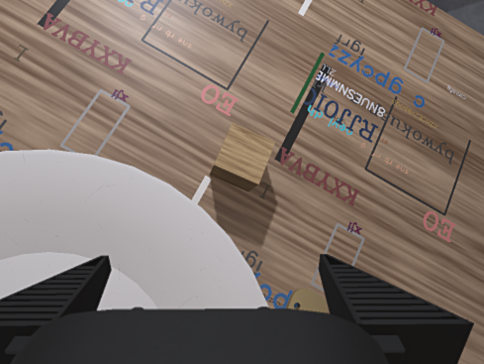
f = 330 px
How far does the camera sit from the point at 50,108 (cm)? Roughly 19.5 cm
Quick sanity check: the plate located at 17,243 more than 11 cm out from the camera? Yes
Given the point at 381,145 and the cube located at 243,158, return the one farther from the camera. The point at 381,145
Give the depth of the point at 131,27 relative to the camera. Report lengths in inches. Roughly 8.4 in
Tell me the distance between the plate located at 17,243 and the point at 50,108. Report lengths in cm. Roughly 8.0 cm
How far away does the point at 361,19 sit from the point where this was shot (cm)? Roughly 25.1 cm
